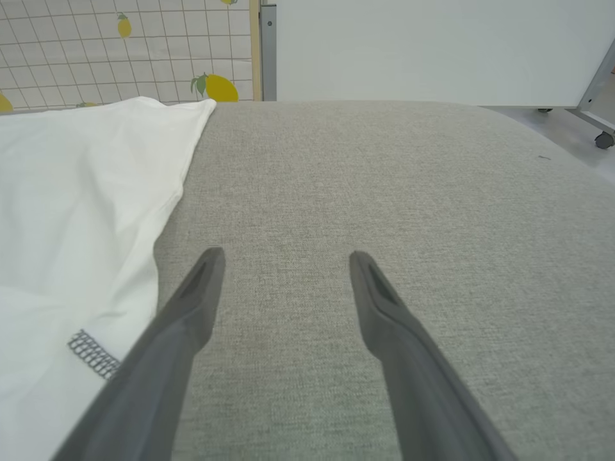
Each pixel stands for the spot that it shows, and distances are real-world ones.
Calculate the distance from the point at [519, 240] to the point at [147, 124].
Approx. 30.4 centimeters.
I'd like the distance from the camera to the point at [232, 216].
Approx. 19.4 centimeters.
Any idea how far the point at [349, 375] is from the point at [41, 134]?
Approx. 31.5 centimeters.
How far is the point at [522, 133] from where the picture was taken?
Approx. 35.0 centimeters.
what depth is the point at [41, 134] at
Approx. 25.4 centimeters.
Measure the straight-line distance from the point at [232, 216] to the point at [522, 133].
Approx. 32.5 centimeters.
Tell me how far into the scene the point at [180, 371] sits, measured from the camera.
Approx. 7.0 centimeters.
Which of the two, the point at [147, 124] or the point at [349, 375], is further from the camera?
The point at [147, 124].
